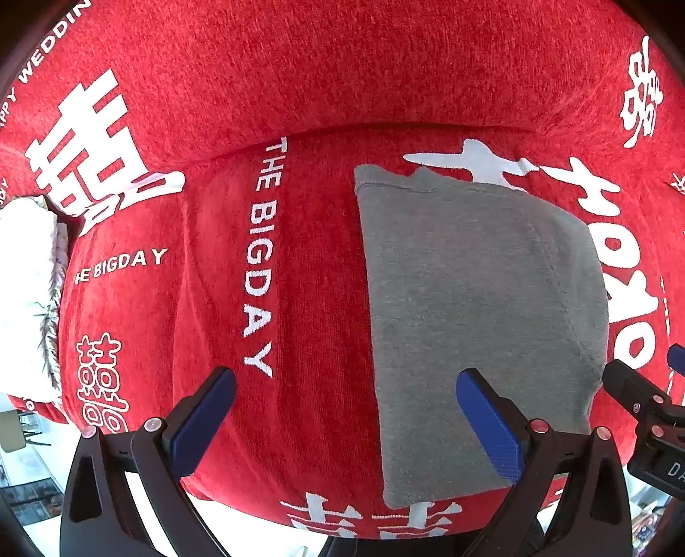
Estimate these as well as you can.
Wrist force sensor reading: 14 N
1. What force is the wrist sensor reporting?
The wrist sensor is reporting 14 N.
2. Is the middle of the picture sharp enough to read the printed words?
Yes, the middle is in focus and the printed words are readable.
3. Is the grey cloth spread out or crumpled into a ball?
The grey cloth is lying mostly flat and spread out.
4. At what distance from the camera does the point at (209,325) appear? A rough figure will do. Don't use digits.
twenty-five centimetres
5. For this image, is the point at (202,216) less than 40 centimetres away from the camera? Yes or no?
yes
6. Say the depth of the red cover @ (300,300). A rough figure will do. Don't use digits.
twenty-four centimetres
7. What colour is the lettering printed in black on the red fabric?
The lettering is white, not black.
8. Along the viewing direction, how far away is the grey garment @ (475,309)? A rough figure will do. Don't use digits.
seventeen centimetres
